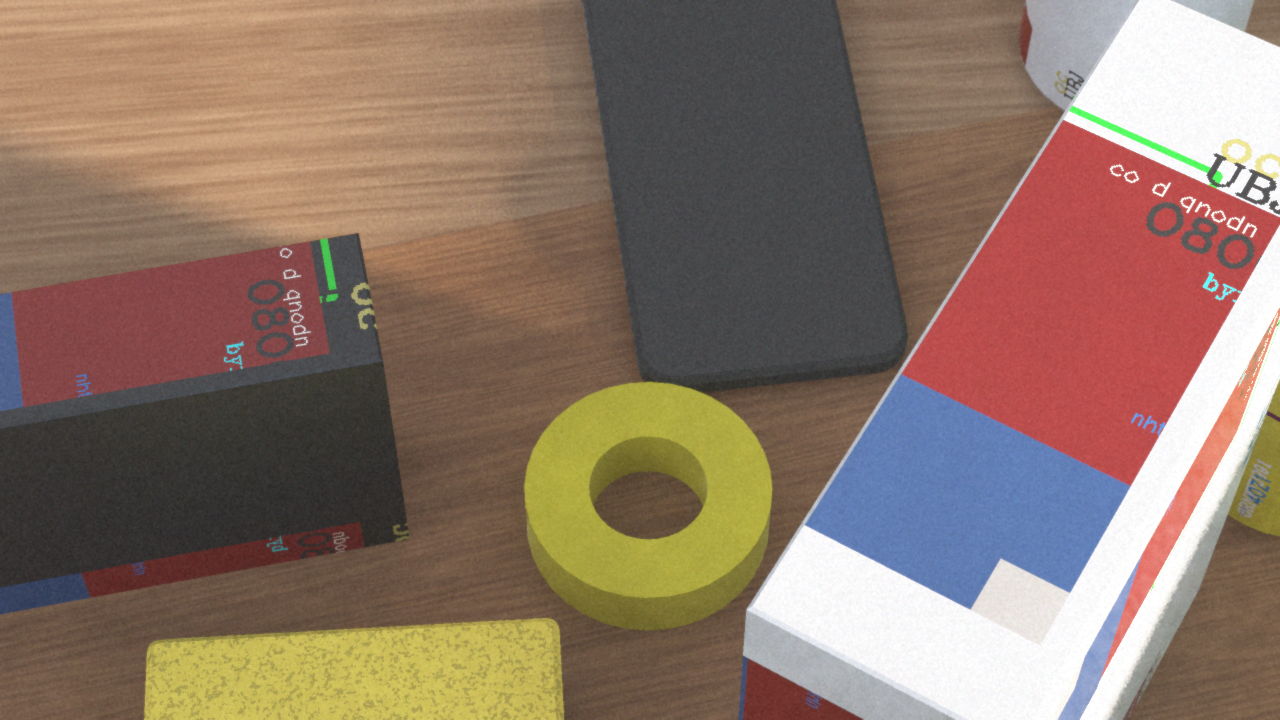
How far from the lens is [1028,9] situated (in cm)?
80.3

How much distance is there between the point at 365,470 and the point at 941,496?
24.3 cm

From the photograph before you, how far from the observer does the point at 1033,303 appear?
514mm

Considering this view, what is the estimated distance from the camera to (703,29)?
32.31 inches

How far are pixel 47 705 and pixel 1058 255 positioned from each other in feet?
1.06

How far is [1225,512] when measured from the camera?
67.9cm

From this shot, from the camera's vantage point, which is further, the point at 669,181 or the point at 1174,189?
the point at 669,181

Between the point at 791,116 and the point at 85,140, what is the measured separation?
0.21 meters

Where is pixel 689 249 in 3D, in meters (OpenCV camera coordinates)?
(0.014, -0.032, 0.777)

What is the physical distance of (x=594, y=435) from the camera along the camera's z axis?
73.0 cm

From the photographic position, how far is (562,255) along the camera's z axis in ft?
2.58

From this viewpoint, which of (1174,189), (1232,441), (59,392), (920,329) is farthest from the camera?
(920,329)

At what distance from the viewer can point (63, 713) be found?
707mm

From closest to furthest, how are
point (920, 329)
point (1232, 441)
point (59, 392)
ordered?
1. point (1232, 441)
2. point (59, 392)
3. point (920, 329)

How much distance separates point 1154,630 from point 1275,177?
0.15 metres

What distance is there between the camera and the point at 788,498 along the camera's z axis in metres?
0.74

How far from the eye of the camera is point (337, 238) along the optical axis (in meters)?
0.68

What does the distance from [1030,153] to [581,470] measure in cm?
18.1

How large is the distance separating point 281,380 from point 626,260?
0.15 meters

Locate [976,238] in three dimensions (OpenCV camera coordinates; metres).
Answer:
(0.099, -0.036, 0.789)

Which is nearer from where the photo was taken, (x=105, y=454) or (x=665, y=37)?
(x=105, y=454)

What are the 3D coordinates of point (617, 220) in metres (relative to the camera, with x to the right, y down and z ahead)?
(-0.007, -0.041, 0.784)

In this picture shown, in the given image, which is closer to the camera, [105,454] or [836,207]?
[105,454]
